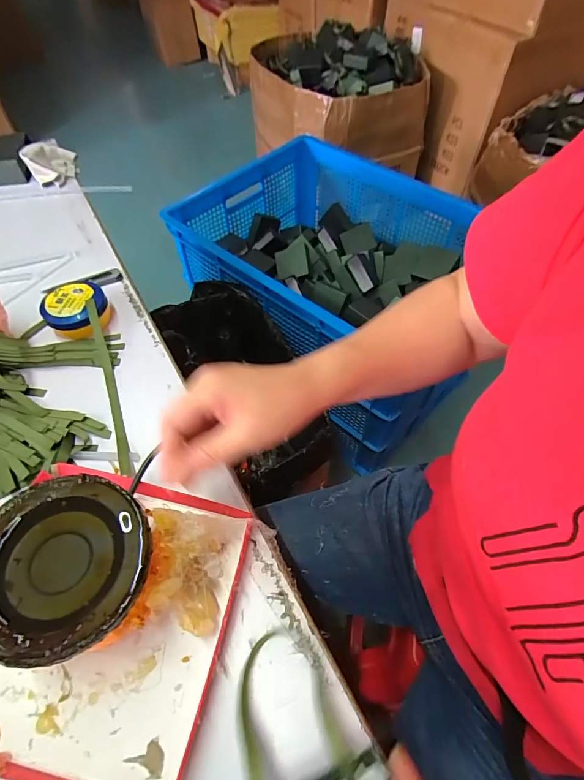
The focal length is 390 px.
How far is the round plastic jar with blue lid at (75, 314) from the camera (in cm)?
46.4
